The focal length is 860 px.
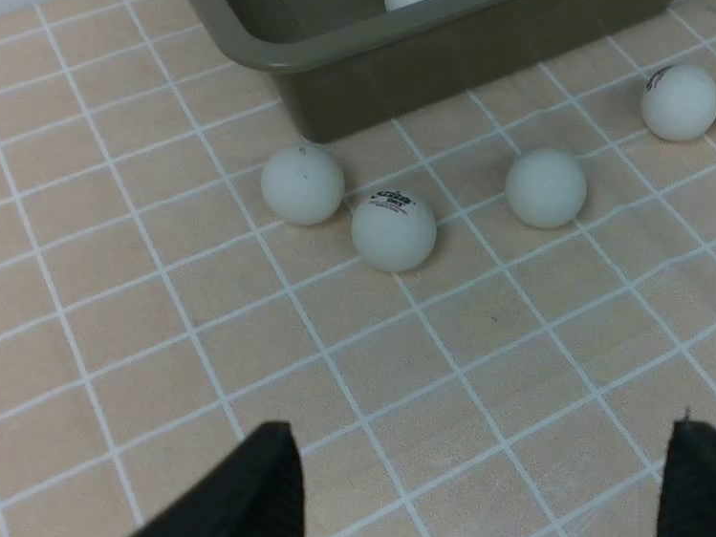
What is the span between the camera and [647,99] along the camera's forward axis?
448 mm

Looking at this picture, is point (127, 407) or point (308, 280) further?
point (308, 280)

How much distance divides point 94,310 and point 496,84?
248mm

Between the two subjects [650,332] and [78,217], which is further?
[78,217]

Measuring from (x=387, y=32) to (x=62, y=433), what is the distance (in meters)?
0.224

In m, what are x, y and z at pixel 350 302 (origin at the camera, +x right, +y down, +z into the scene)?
(-0.004, 0.016, 0.416)

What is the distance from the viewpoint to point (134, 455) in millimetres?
381

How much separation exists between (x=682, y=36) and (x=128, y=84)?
0.327 meters

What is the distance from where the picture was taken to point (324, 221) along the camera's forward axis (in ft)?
1.462

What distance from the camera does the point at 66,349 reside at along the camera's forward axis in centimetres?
41.4

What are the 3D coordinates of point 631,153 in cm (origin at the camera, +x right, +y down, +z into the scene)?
(14.8, -6.3, 45.7)

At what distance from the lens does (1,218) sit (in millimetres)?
461

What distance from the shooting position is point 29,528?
1.201ft

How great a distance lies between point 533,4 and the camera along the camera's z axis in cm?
43.2

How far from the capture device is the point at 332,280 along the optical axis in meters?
0.424

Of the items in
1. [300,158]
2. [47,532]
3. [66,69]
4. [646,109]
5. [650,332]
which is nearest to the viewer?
[47,532]

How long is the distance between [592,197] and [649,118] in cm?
5.6

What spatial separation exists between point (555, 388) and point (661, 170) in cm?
14.6

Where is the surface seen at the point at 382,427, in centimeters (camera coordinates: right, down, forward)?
(1.1, 6.9, 37.7)

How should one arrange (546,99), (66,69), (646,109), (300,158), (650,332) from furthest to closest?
(66,69) > (546,99) > (646,109) > (300,158) > (650,332)

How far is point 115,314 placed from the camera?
16.64 inches

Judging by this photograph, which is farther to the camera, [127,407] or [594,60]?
[594,60]

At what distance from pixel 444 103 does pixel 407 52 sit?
70mm
